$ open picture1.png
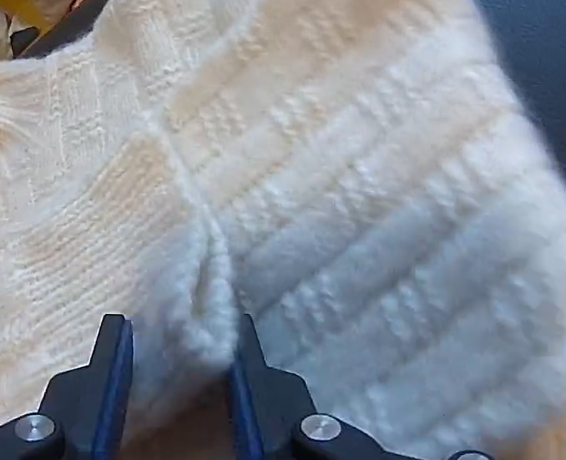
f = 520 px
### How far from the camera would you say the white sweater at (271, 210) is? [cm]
Approx. 12.9 cm

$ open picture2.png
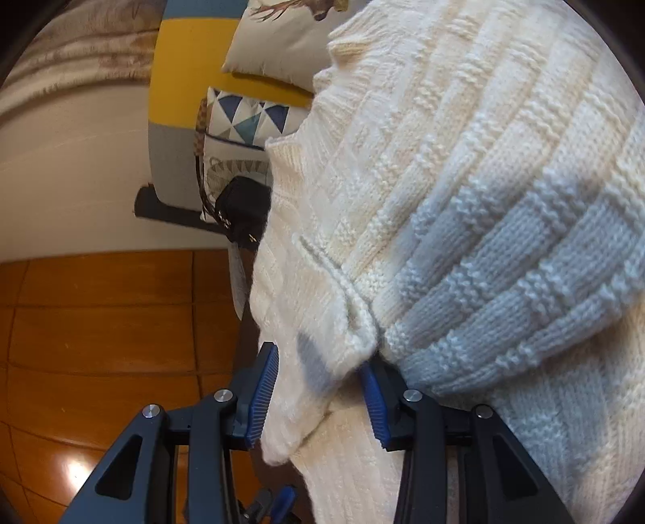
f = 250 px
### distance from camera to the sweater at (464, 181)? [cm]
Approx. 5.6 cm

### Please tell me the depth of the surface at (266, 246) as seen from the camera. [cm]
Approx. 25.2 cm

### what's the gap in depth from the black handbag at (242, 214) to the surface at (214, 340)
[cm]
Approx. 53.9 cm

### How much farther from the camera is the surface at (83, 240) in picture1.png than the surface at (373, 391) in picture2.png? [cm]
6.0 cm

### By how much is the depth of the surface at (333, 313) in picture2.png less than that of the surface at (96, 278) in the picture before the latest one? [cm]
2.4 cm

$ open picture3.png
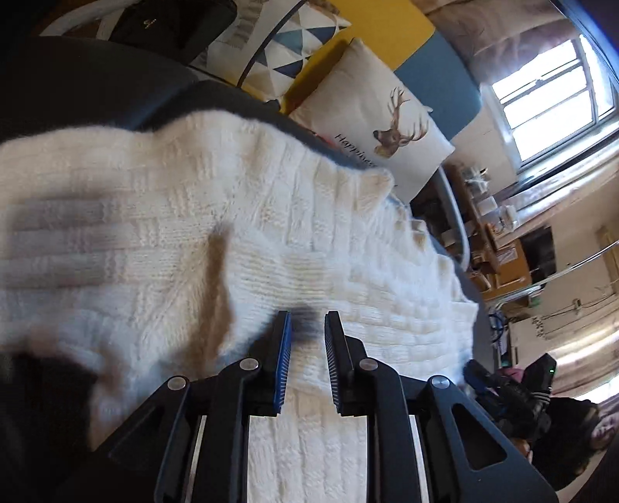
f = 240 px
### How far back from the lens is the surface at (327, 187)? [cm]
Approx. 19.1 cm

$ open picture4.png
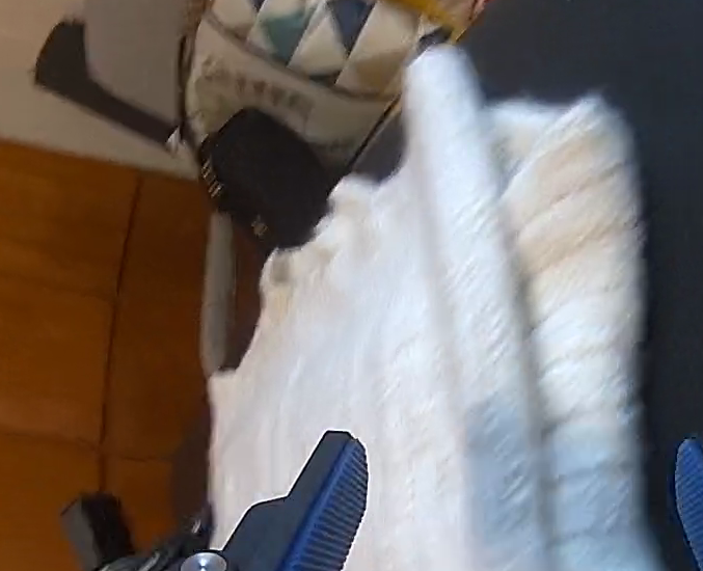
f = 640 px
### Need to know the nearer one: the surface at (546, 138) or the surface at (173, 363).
The surface at (546, 138)

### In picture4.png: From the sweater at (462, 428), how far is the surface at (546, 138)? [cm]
Approx. 8.5 cm

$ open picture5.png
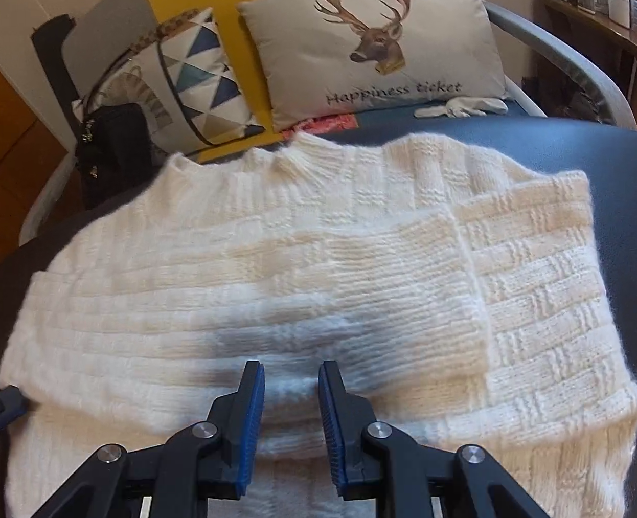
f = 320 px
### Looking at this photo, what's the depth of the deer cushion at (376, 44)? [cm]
Approx. 49.3 cm

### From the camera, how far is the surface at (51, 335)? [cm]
Approx. 18.0 cm

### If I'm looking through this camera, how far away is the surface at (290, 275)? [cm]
Approx. 15.7 cm

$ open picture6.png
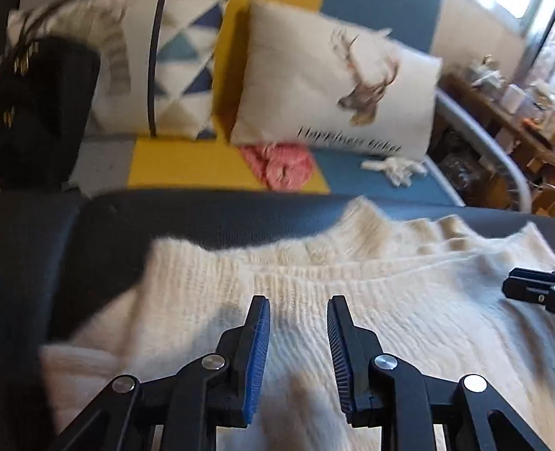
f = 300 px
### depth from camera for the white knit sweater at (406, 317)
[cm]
Approx. 16.2 cm

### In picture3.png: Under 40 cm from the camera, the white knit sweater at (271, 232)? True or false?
True

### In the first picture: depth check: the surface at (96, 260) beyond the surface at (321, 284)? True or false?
True

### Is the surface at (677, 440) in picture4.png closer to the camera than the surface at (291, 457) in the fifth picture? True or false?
False

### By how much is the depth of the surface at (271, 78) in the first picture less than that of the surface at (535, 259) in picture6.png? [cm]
10.0 cm

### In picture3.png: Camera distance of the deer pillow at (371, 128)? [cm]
Approx. 57.4 cm

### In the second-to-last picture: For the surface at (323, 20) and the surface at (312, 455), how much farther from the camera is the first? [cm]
Approx. 36.5 cm

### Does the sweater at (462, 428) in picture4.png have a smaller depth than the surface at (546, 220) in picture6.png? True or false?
True

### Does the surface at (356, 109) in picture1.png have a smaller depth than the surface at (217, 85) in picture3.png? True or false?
True

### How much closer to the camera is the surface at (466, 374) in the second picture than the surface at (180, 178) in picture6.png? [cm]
45.9 cm

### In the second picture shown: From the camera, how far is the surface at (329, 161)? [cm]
Approx. 14.8 cm

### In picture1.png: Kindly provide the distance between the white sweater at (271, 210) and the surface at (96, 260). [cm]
Approx. 5.4 cm

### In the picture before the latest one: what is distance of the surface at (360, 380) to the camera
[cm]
Approx. 12.1 cm

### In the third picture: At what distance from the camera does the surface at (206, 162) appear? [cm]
Approx. 11.6 cm

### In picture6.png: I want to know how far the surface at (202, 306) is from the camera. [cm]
Approx. 13.3 cm

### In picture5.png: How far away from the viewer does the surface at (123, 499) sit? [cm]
Approx. 4.8 cm

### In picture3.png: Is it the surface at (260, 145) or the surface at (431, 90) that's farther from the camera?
The surface at (431, 90)

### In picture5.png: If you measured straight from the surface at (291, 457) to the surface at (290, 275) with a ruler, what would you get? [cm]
Approx. 8.8 cm

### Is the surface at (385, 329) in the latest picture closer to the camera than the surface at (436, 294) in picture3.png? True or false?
True

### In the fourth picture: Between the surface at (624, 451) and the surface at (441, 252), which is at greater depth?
The surface at (441, 252)

